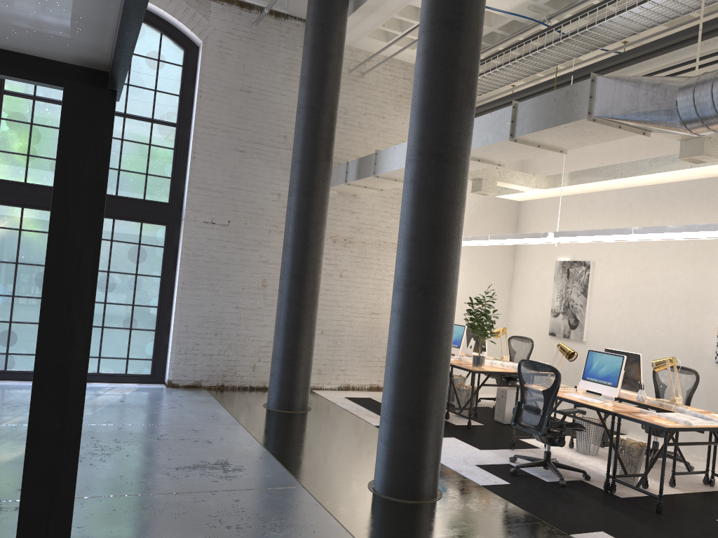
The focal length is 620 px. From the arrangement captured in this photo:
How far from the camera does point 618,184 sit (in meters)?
7.21

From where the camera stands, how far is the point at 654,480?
20.1 ft

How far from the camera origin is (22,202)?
7857 mm

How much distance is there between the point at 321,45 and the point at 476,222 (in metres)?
4.14

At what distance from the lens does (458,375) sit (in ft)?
31.5

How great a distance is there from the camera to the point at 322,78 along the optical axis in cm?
770

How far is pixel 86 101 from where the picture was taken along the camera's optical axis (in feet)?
6.58

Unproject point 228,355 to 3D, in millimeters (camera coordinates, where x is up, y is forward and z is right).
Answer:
(-1084, 8751, -1841)

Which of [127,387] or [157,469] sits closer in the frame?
[157,469]

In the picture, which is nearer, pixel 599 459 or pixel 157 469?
pixel 157 469

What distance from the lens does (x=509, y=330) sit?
10.7 m

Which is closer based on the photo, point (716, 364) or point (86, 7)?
point (86, 7)

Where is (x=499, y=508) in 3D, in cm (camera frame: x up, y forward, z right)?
(-181, 489, 111)

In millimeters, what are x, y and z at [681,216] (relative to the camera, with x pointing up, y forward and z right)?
(793, 7883, 4085)

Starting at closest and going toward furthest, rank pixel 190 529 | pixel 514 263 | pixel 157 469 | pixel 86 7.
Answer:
pixel 86 7
pixel 190 529
pixel 157 469
pixel 514 263

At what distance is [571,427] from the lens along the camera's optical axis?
19.0ft

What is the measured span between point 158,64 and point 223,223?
7.71 ft

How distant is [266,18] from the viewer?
8.82m

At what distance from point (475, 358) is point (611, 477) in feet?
7.96

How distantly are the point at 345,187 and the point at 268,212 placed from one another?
3.83 feet

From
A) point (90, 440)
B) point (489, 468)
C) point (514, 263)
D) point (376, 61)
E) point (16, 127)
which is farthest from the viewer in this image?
point (514, 263)

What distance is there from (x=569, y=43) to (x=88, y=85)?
6348mm

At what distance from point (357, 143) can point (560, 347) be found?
4517 millimetres
